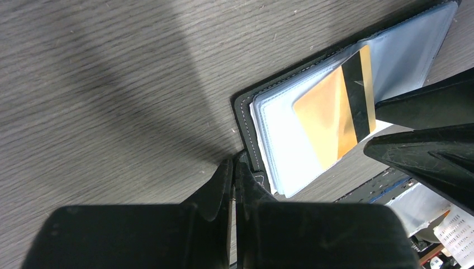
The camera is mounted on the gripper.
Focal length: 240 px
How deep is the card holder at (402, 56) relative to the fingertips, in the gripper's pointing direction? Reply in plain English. The fingertips would come level with the card holder after a forward move of 5.8cm.
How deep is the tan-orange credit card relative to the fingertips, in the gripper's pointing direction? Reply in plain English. The fingertips would come level with the tan-orange credit card after a forward move of 2.9cm.
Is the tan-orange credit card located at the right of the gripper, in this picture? yes
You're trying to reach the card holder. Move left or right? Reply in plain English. Relative to the gripper, the card holder is on the right.
